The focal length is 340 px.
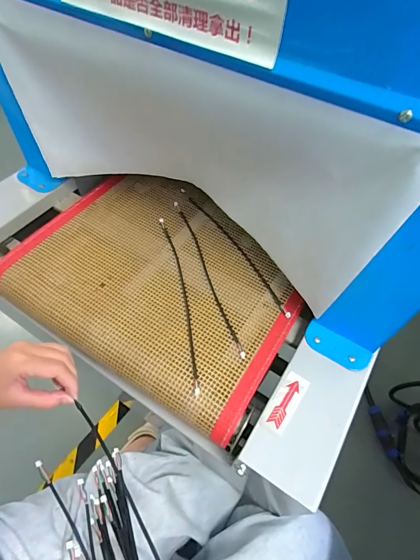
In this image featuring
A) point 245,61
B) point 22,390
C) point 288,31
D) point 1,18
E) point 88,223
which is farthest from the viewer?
point 88,223

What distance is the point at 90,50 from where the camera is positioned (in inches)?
12.96

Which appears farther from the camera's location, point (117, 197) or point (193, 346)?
point (117, 197)

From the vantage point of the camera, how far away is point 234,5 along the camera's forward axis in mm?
231

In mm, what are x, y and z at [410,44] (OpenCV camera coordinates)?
(128, -151, 219)

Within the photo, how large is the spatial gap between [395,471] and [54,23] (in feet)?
3.92

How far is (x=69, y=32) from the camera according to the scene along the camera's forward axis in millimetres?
334

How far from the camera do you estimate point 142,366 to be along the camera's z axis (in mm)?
412

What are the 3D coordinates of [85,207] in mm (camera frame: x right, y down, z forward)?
(-204, -118, 562)

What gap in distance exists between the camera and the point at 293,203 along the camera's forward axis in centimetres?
36.2

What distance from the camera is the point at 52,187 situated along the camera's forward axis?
1.902 ft

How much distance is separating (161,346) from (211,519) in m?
0.26

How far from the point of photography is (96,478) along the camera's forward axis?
0.42m

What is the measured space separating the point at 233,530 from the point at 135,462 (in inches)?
6.04

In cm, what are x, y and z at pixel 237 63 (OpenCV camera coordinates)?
(2.1, -16.1, 25.5)

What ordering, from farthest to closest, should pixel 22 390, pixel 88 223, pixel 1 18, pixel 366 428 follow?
pixel 366 428
pixel 88 223
pixel 1 18
pixel 22 390

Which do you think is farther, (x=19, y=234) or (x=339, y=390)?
(x=19, y=234)

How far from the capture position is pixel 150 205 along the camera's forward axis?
57.2 cm

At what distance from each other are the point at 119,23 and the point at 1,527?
1.676 feet

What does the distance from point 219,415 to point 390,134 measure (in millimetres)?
309

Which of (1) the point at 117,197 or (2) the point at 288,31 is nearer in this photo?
(2) the point at 288,31

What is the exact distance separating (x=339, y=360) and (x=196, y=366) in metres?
0.17

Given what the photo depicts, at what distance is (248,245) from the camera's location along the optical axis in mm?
541
